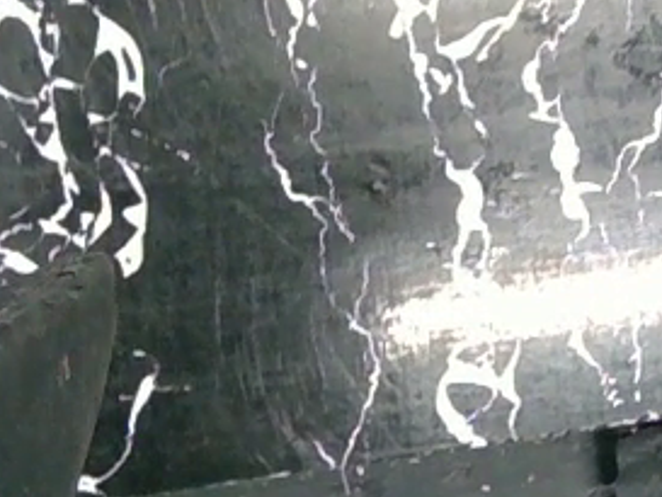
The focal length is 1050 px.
the point at 343,40 ↔ the point at 95,146 distance (millimeters) ... 82
lens-to-point at 597,486 distance (millimeters) ... 350
depth to the point at 643,333 (millimeters) ... 336
the point at 95,146 camera range (millimeters) ... 327
camera range to the point at 219,117 (millimeters) ... 326
measured depth of the point at 498,216 (millimeters) ... 330
